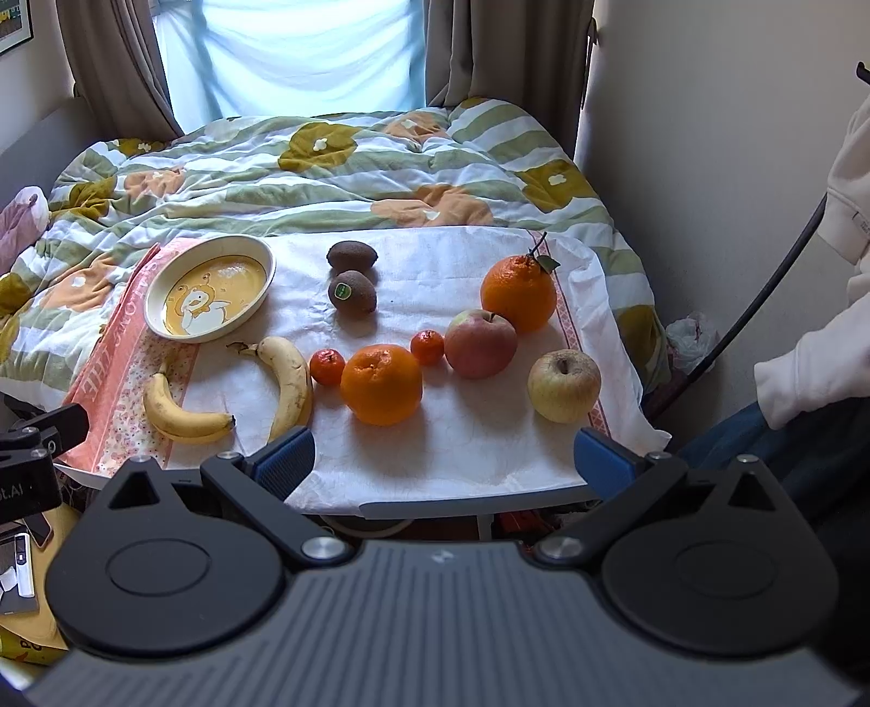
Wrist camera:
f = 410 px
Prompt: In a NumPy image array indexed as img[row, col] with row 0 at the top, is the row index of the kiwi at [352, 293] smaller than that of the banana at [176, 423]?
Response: yes

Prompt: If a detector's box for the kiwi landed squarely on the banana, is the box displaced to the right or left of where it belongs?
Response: left

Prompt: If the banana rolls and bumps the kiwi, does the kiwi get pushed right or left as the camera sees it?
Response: right

